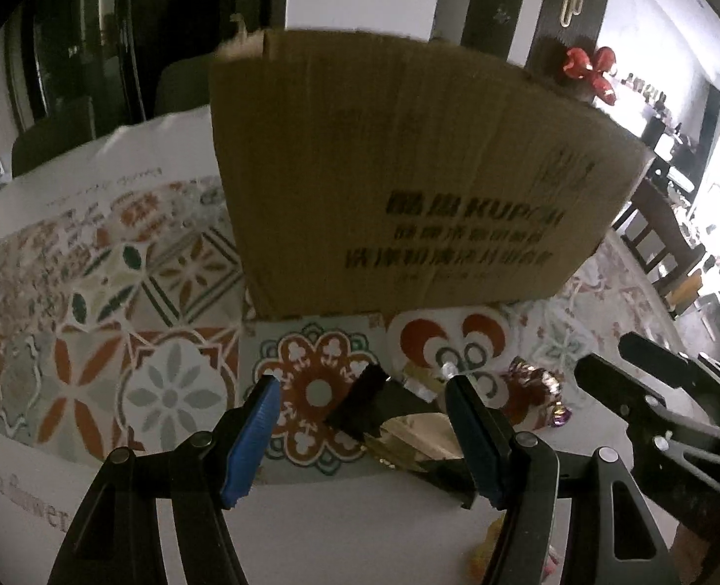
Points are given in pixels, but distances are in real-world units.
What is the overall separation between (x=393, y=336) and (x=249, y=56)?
0.536ft

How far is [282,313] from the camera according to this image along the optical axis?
17.7 cm

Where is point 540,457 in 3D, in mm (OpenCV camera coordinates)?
(47, 43, 61)

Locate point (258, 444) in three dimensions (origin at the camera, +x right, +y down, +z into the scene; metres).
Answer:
(-0.032, 0.048, 0.083)

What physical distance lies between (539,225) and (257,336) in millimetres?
175

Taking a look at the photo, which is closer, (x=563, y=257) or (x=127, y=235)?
(x=563, y=257)

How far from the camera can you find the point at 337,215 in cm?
12.3

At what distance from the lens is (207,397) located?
0.149m

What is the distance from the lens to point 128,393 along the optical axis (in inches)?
5.52

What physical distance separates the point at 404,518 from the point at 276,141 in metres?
0.174

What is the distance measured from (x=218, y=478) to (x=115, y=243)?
265 millimetres

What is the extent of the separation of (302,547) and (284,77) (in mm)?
191

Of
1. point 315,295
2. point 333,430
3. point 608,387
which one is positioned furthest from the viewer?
point 315,295

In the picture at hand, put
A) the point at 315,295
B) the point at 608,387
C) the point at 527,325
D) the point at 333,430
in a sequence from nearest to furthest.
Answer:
the point at 608,387 < the point at 333,430 < the point at 315,295 < the point at 527,325

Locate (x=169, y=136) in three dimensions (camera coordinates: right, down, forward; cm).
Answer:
(-29.9, -24.8, 36.1)

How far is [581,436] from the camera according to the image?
0.483 feet

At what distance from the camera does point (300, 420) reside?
148mm

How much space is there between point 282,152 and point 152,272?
0.572ft

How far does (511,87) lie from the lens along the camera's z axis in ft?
0.260

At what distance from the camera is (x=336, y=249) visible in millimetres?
140

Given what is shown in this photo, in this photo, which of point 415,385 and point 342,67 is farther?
point 415,385

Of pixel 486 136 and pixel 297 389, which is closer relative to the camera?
pixel 486 136

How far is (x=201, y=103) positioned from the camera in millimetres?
445
